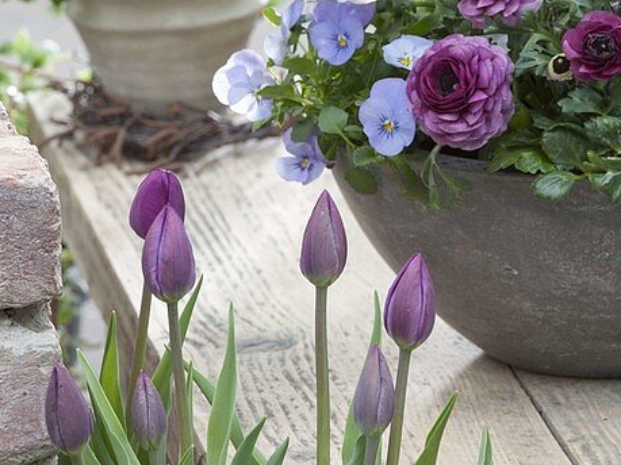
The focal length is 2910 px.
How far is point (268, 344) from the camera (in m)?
1.652
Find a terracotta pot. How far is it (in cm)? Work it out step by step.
Location: (165, 35)
Endpoints: (85, 49), (260, 18)
Size in the image = sqrt((260 - 85)^2 + (49 - 18)^2) = 178 px
Real size ≈ 11.9 cm
Distance = focal length * real size / size in the image = 2910 * 11.9 / 178 = 194.5 cm
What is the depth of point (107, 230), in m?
1.820
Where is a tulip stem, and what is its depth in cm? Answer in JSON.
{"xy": [183, 425], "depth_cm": 137.1}
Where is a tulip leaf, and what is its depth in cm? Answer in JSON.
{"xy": [221, 426], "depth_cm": 141.5}
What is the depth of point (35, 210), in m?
1.369
